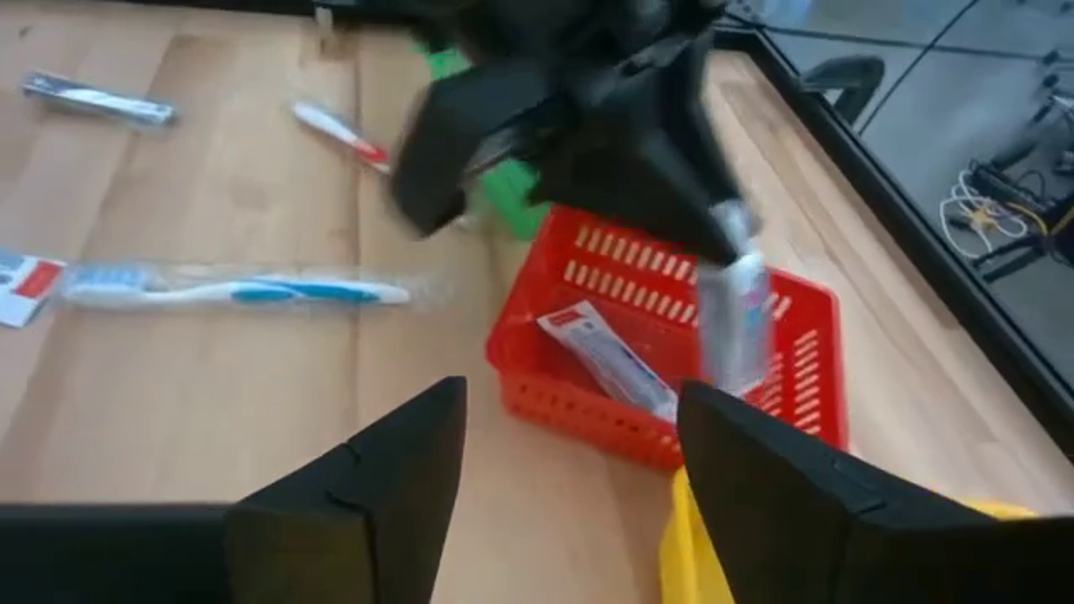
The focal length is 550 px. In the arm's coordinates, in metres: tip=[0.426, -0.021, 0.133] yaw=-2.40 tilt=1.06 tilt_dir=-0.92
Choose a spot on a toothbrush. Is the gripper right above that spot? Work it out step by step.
Toothbrush: pixel (113, 291)
Going straight down, the gripper lands at: (502, 576)
Offset right in the picture ≈ -0.193 m
Offset up in the picture ≈ 0.115 m
Picture right, in the arm's axes = (cos(yaw), sin(yaw)) = (cos(-2.40), sin(-2.40)) = (-0.737, -0.675)
Picture up, in the arm's axes = (-sin(yaw), cos(yaw)) = (0.675, -0.737)
Move = offset right × picture right + offset up × picture up = -0.193 × (-0.737, -0.675) + 0.115 × (0.675, -0.737) = (0.220, 0.046) m
Goal = tip + move = (0.426, -0.021) + (0.220, 0.046) = (0.646, 0.025) m
Distance to move = √(0.220² + 0.046²) = 0.225 m
Lined up (within 0.02 m)? 0.225 ≥ 0.02, so no
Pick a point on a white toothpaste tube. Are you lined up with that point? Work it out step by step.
White toothpaste tube: pixel (576, 326)
Going straight down, the gripper lands at: (502, 576)
Offset right in the picture ≈ 0.032 m
Offset up in the picture ≈ 0.120 m
Picture right, in the arm's axes = (cos(yaw), sin(yaw)) = (cos(-2.40), sin(-2.40)) = (-0.737, -0.675)
Picture up, in the arm's axes = (-sin(yaw), cos(yaw)) = (0.675, -0.737)
Move = offset right × picture right + offset up × picture up = 0.032 × (-0.737, -0.675) + 0.120 × (0.675, -0.737) = (0.057, -0.110) m
Goal = tip + move = (0.426, -0.021) + (0.057, -0.110) = (0.483, -0.131) m
Distance to move = √(0.057² + (-0.110)²) = 0.124 m
Lined up (within 0.02 m)? 0.124 ≥ 0.02, so no
